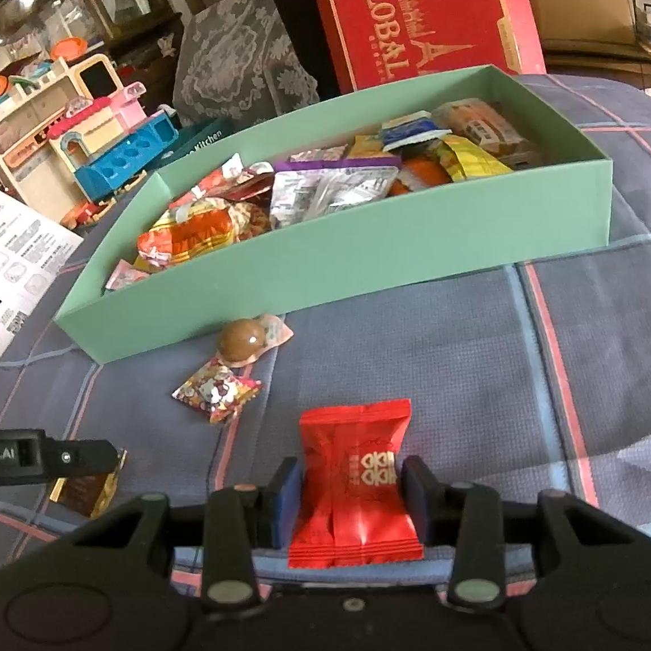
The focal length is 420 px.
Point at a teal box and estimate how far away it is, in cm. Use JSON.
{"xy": [545, 211], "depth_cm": 19.6}
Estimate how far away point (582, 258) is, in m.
0.209
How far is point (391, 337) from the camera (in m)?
0.220
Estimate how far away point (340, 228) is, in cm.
21.1
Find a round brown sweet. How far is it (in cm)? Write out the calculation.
Pixel: (240, 341)
Endpoints: (242, 319), (242, 362)
Span in pixels = 362 − 319 = 43 px
Physical span ≈ 2.6 cm
Distance from the camera = focal length × physical span ÷ span in pixels = 420 × 2.6 ÷ 43 = 25.4 cm
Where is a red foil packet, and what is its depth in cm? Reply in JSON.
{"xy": [353, 520], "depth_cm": 12.8}
